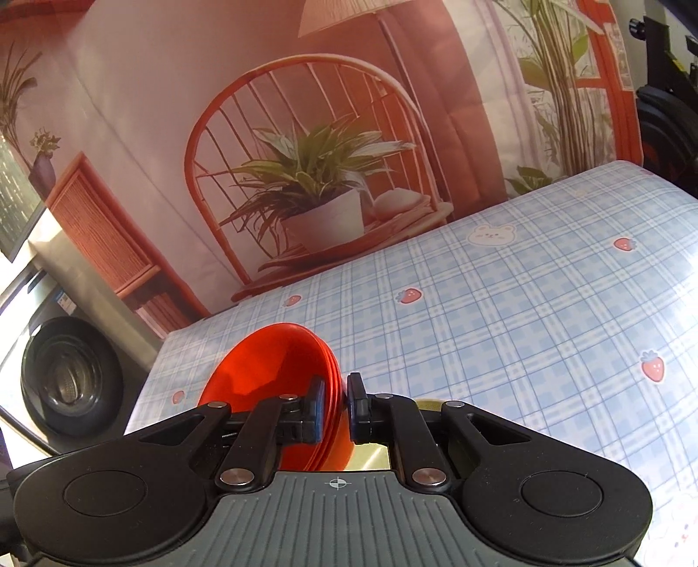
**Is the separation between the surface at (77, 290) and the camera under 90 in?
1. No
2. Yes**
2

**Could you estimate how far the surface at (320, 123) is from the camera?
1. 10.8 in
2. 17.7 in**
2

**What's the distance from my viewpoint to the surface at (90, 290)?
1. 76.9 in
2. 43.0 in**
2

**What's the depth of the surface at (160, 216) in this frame?
1. 40.2 in
2. 21.1 in**
2

